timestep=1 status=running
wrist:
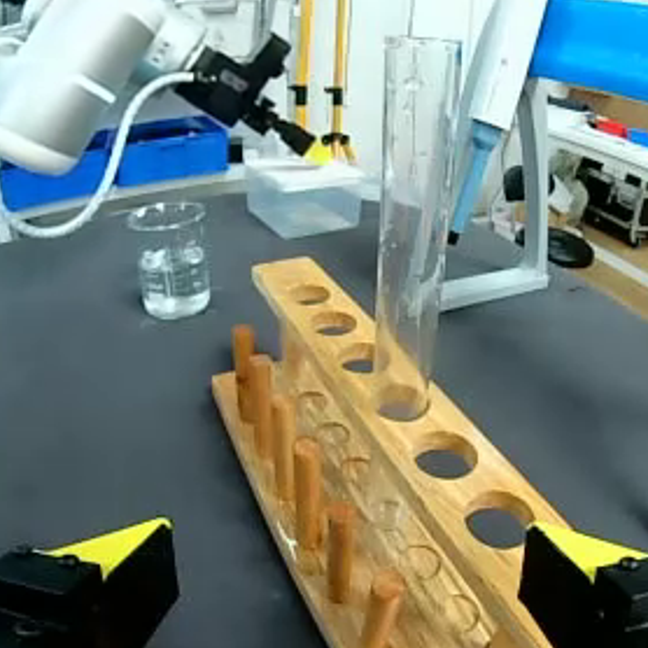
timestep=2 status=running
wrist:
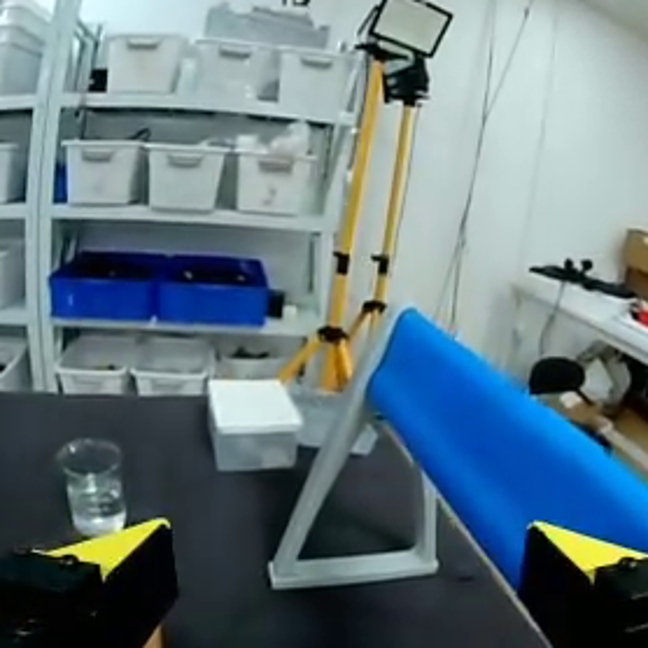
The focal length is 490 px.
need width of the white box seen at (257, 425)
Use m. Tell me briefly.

Best guess: 0.109m.

